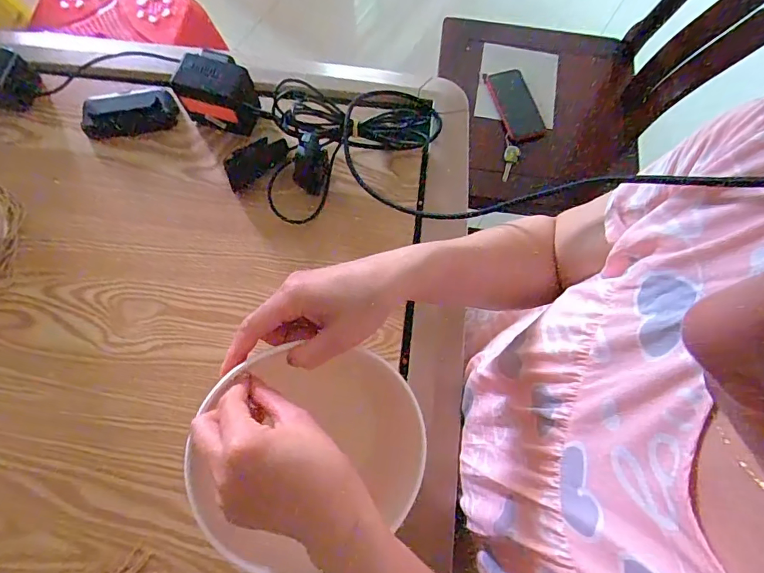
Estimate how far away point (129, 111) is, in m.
0.551
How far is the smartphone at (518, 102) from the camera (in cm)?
96.7
